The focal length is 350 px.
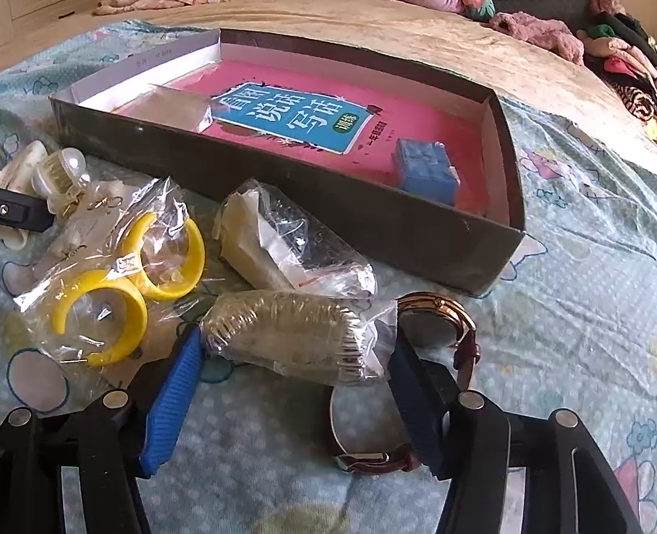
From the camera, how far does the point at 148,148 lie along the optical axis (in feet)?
0.53

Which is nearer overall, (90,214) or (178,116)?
(90,214)

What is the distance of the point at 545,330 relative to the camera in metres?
0.15

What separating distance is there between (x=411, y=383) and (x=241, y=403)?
0.201 feet

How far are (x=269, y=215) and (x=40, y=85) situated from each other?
1.389 ft

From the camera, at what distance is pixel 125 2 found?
684mm

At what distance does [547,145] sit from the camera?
0.30m

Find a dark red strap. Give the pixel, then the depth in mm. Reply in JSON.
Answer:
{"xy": [439, 319], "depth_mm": 131}

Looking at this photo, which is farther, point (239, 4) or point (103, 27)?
point (239, 4)

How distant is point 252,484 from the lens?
9.8 centimetres

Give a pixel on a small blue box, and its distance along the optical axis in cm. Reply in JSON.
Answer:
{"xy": [427, 169], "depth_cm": 16.9}

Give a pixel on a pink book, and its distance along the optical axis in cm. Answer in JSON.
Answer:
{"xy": [296, 120], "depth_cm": 23.3}

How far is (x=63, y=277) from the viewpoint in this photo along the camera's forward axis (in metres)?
0.09

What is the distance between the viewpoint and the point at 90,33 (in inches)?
15.61

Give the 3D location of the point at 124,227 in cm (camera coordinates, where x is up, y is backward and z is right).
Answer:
(1.4, -11.3, -7.5)

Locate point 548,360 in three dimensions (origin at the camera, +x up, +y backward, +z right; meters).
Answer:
(-0.046, -0.138, 0.106)

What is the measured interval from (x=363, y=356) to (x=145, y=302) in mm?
82

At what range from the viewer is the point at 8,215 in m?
0.12

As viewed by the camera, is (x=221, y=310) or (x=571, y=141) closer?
(x=221, y=310)

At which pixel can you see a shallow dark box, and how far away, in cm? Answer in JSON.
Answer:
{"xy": [353, 207], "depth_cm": 14.5}

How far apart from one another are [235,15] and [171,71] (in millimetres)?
353

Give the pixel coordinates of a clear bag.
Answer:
(291, 336)
